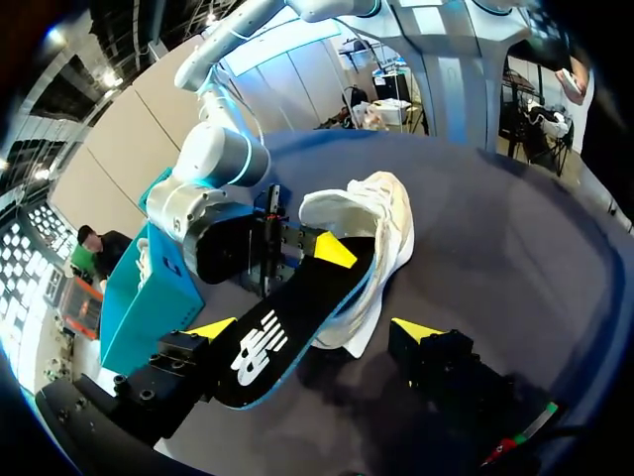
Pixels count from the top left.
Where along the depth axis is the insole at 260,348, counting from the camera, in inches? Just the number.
4
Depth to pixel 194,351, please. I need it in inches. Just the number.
2
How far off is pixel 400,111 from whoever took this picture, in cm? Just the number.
184
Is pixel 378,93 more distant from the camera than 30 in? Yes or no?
Yes
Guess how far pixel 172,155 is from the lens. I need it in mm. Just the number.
1617
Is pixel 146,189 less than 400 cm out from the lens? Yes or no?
Yes
